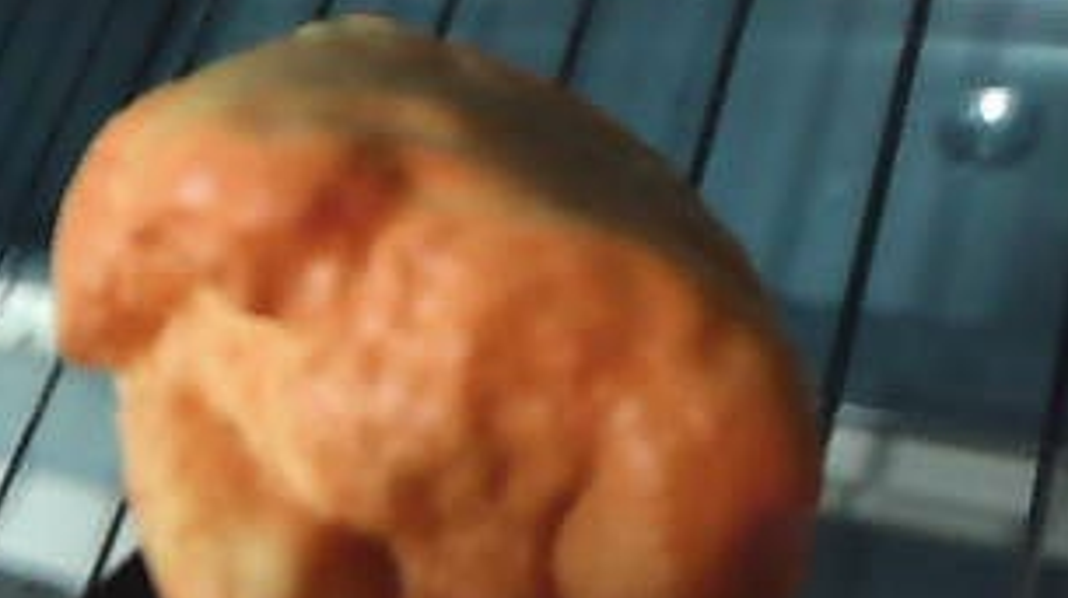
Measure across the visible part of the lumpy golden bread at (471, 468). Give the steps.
True size ≈ 3.6 cm
Opposite edges: (158, 591), (787, 345)
Apparent size = √((787 − 158)² + (591 − 345)²) = 675 px
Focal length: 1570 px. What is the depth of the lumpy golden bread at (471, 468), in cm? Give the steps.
Distance = focal length × true size / apparent size = 1570 × 3.6 / 675 = 8.4 cm
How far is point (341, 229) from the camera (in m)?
0.083
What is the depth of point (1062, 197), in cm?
22.7
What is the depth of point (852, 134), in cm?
25.0
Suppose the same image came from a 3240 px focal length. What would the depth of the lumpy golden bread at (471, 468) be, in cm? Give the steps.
Distance = focal length × true size / apparent size = 3240 × 3.6 / 675 = 17.3 cm
